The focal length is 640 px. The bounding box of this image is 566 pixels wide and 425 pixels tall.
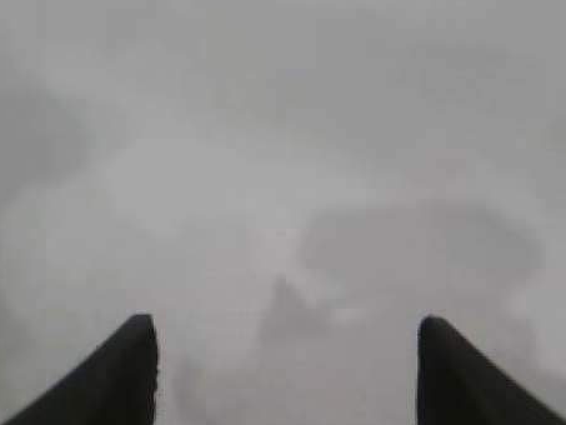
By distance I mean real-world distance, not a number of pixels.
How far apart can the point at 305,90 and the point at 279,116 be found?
0.049ft

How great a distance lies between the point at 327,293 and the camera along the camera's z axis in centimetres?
24.0

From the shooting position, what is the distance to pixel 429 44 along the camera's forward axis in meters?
0.248

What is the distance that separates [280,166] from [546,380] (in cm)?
12.2

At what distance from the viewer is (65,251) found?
0.265m

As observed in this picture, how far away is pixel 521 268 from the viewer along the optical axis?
8.97 inches

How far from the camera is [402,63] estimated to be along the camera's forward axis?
0.249m

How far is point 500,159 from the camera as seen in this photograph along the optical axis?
0.236 metres

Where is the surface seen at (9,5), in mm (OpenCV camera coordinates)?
(-123, -93, 290)

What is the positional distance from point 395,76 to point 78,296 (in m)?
0.154

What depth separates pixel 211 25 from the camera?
268 millimetres

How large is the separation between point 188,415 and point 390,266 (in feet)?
0.308

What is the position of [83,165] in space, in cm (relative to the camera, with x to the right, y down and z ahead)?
(-8.4, -2.0, 26.9)

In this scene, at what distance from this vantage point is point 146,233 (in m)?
0.259

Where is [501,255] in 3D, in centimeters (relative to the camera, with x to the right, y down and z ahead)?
(7.8, 1.5, 23.0)

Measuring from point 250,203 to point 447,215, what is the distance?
0.248ft

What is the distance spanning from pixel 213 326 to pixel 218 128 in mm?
79

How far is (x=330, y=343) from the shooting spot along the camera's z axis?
0.237 meters
